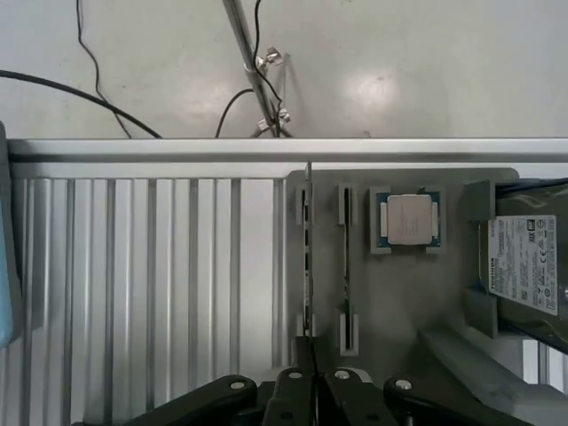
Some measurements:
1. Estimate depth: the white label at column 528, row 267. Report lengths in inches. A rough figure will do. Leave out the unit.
9
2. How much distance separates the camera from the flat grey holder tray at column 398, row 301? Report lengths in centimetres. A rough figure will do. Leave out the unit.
31
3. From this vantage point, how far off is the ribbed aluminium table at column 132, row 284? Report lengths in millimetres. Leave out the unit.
329
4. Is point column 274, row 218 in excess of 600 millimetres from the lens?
No.
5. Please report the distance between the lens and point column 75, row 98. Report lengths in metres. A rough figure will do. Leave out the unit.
1.22
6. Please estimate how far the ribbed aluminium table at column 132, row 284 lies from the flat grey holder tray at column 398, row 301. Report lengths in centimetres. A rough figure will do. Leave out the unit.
25
